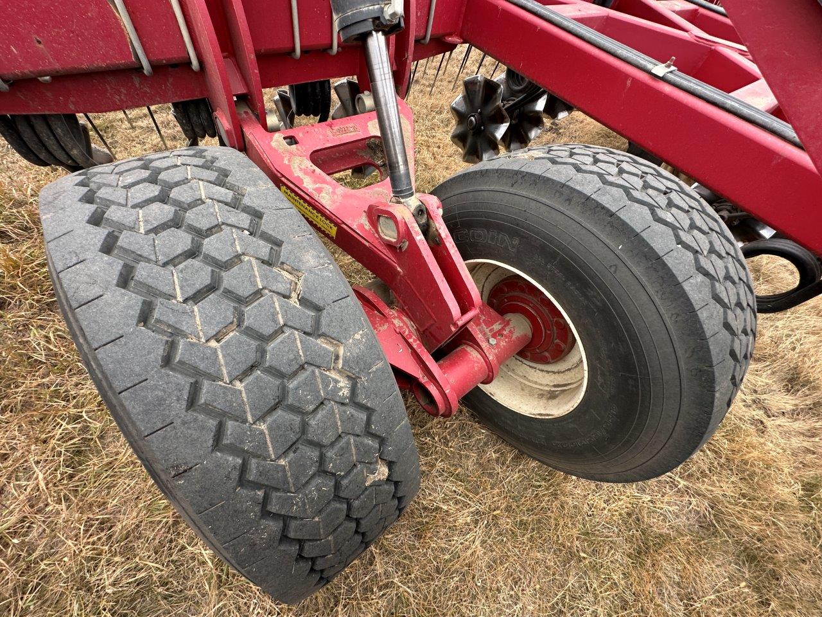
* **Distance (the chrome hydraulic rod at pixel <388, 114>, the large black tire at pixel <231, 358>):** 77 cm
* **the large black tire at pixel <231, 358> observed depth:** 108 cm
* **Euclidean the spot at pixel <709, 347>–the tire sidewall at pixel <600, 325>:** 29 cm
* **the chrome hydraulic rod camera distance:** 138 cm
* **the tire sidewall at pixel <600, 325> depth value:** 151 cm
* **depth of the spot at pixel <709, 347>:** 139 cm
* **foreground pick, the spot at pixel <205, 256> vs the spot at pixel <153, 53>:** The spot at pixel <205, 256>
